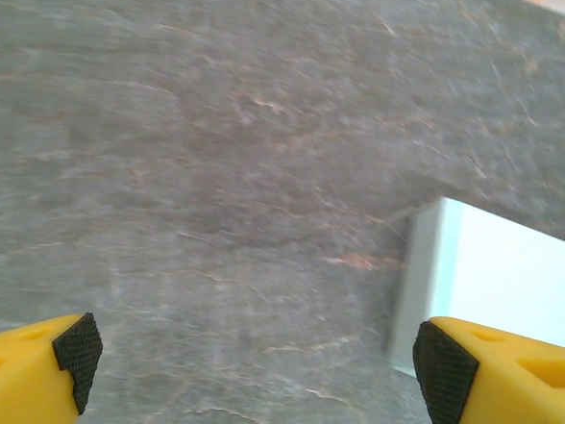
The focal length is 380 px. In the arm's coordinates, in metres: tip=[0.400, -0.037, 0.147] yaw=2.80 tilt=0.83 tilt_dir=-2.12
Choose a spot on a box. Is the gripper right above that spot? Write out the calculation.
Box: at (498, 280)
Spot straight below the gripper: (209, 335)
Error right in the picture ≈ 0.159 m
Error up in the picture ≈ 0.028 m
Picture right, in the arm's axes = (cos(yaw), sin(yaw)) = (cos(2.80), sin(2.80)) = (-0.942, 0.335)
Picture up, in the arm's axes = (-sin(yaw), cos(yaw)) = (-0.335, -0.942)
Move = error right × picture right + error up × picture up = 0.159 × (-0.942, 0.335) + 0.028 × (-0.335, -0.942) = (-0.159, 0.027) m
New position = tip + move = (0.400, -0.037) + (-0.159, 0.027) = (0.241, -0.010) m
Length of the move = √((-0.159)² + 0.027²) = 0.161 m
Lined up (within 0.02 m)? 0.161 ≥ 0.02, so no
